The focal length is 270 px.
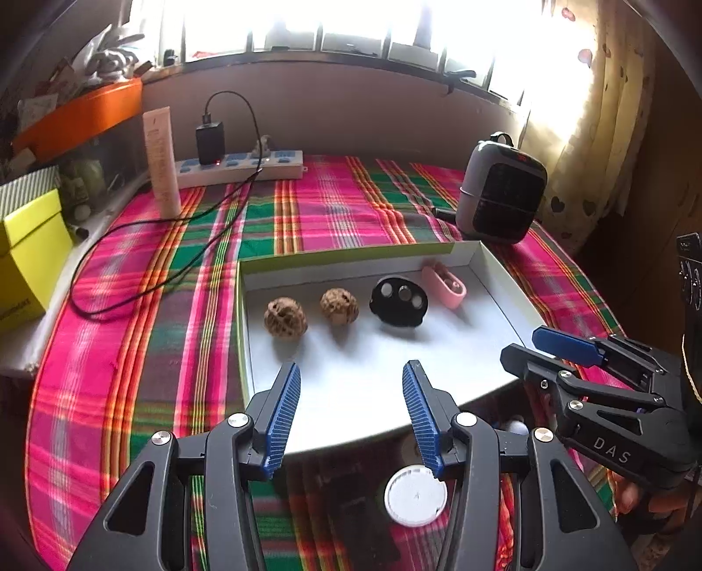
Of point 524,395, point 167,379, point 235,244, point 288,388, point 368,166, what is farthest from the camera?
point 368,166

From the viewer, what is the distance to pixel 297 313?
183 millimetres

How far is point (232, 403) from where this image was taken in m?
0.16

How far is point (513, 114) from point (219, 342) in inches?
32.41

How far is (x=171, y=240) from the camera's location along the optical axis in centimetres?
25.8

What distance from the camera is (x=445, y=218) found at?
0.35m

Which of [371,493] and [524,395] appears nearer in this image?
[371,493]

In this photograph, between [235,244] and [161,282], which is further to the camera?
[235,244]

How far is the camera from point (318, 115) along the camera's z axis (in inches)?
18.06

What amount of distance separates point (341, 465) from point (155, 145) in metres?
0.36

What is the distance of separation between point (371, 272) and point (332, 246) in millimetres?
56

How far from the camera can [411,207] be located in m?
0.36

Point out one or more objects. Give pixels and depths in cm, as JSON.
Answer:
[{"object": "plaid cloth", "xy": [132, 352], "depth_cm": 16.4}, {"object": "black charger", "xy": [209, 142], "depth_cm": 32.8}]

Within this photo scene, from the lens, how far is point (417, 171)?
0.49m

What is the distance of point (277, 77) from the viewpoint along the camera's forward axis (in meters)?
0.38

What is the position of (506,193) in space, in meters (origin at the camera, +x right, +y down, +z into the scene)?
(0.192, -0.129, 0.276)

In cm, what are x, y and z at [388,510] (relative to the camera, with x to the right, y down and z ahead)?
(1.8, 10.4, 10.2)

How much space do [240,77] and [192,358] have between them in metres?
0.52
